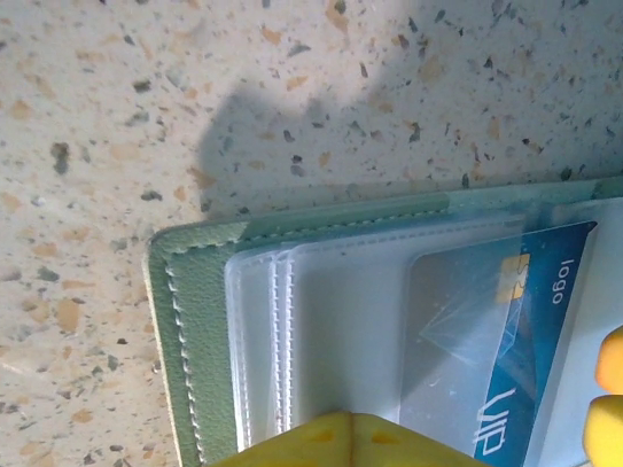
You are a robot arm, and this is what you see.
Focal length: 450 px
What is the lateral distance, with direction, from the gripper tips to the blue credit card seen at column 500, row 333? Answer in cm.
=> right 3.6
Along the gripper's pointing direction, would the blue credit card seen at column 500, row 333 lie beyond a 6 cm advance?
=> no
